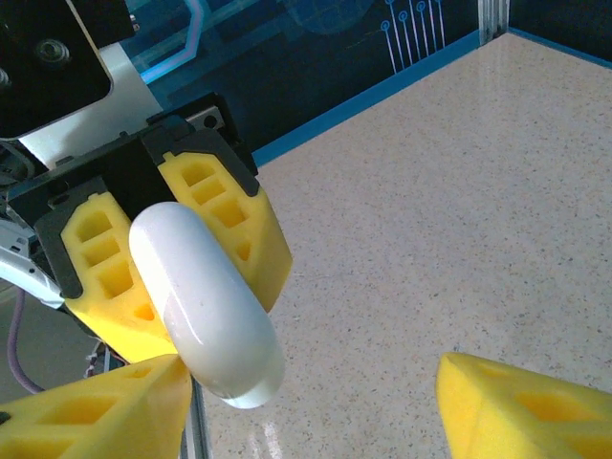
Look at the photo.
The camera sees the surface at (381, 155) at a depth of 23.6 in.
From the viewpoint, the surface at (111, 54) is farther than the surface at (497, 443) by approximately 3.0 in.
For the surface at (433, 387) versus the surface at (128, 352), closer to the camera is the surface at (128, 352).
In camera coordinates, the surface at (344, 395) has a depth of 15.2 in.
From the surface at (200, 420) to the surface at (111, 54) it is 15.9 in.
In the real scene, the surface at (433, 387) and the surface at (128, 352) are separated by 12.8 in, point to point.
